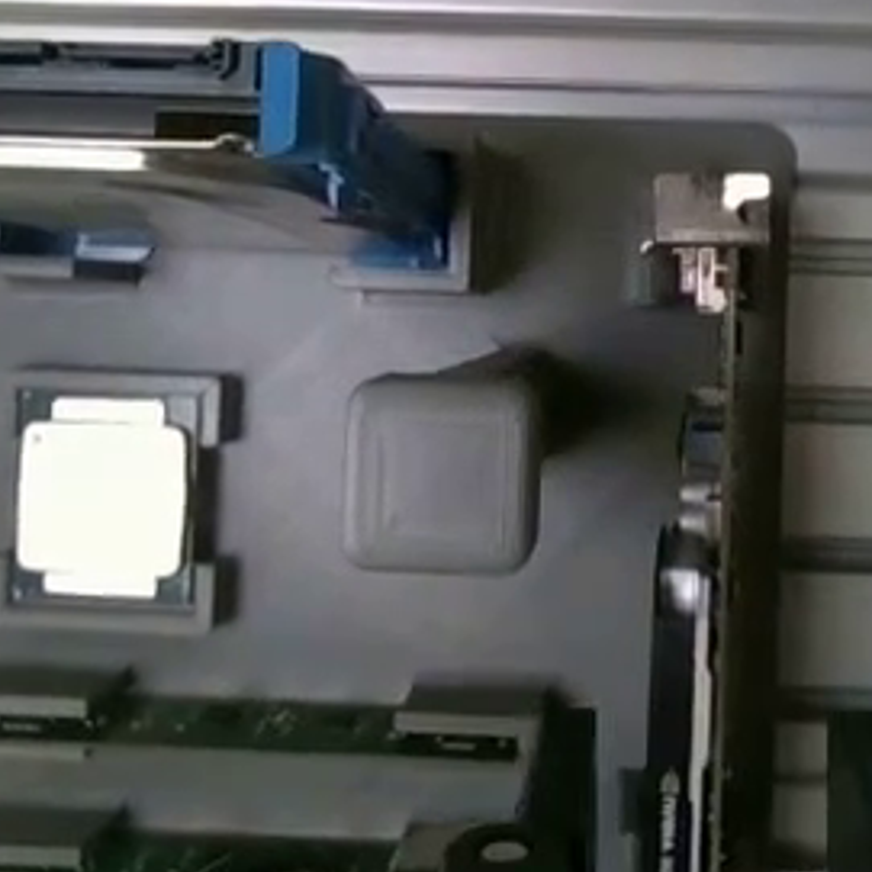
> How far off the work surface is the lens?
33.3cm
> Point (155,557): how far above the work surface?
2.1cm
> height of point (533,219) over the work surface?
0.0cm
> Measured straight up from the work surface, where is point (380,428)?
14.4cm
